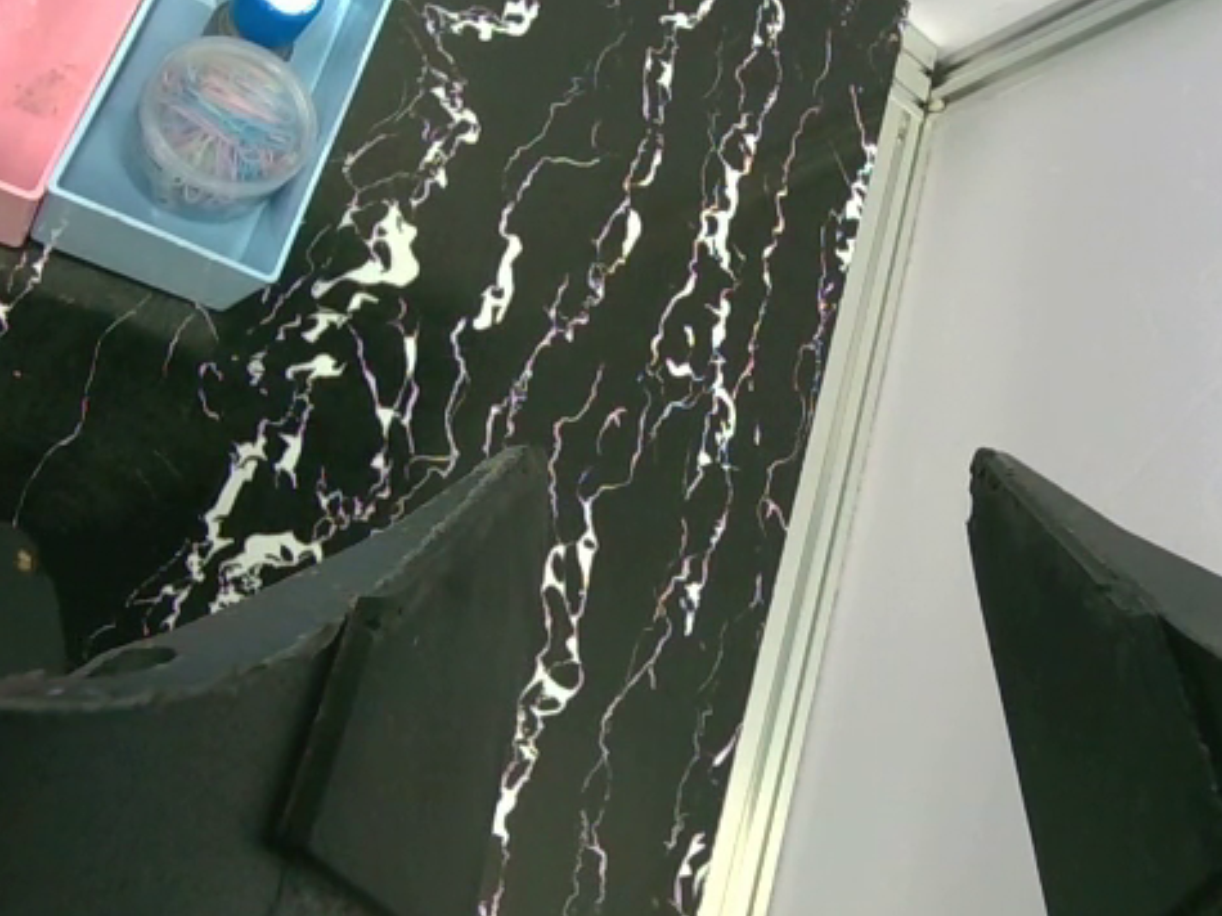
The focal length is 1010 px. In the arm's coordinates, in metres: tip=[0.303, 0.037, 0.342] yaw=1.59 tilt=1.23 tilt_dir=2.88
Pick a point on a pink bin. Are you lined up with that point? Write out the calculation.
Pink bin: pixel (29, 21)
Going straight down, the gripper lands at: (260, 563)
Gap right in the image ~ -0.107 m
Gap up in the image ~ 0.201 m
Image right, in the arm's axes = (cos(yaw), sin(yaw)) = (cos(1.59), sin(1.59)) = (-0.019, 1.000)
Image up, in the arm's axes = (-sin(yaw), cos(yaw)) = (-1.000, -0.019)
Move = gap right * image right + gap up * image up = -0.107 * (-0.019, 1.000) + 0.201 * (-1.000, -0.019) = (-0.199, -0.111) m
Target = tip + move = (0.303, 0.037) + (-0.199, -0.111) = (0.104, -0.074) m
Distance to move = sqrt((-0.199)**2 + (-0.111)**2) = 0.228 m
Lined up (within 0.02 m)? 0.228 >= 0.02, so no
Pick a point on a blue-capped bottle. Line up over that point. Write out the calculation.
Blue-capped bottle: pixel (276, 1)
Going straight down, the gripper lands at: (260, 563)
Gap right in the image ~ -0.032 m
Gap up in the image ~ 0.205 m
Image right, in the arm's axes = (cos(yaw), sin(yaw)) = (cos(1.59), sin(1.59)) = (-0.019, 1.000)
Image up, in the arm's axes = (-sin(yaw), cos(yaw)) = (-1.000, -0.019)
Move = gap right * image right + gap up * image up = -0.032 * (-0.019, 1.000) + 0.205 * (-1.000, -0.019) = (-0.204, -0.036) m
Target = tip + move = (0.303, 0.037) + (-0.204, -0.036) = (0.099, 0.001) m
Distance to move = sqrt((-0.204)**2 + (-0.036)**2) = 0.207 m
Lined up to begin with (within 0.02 m)? 0.207 >= 0.02, so no
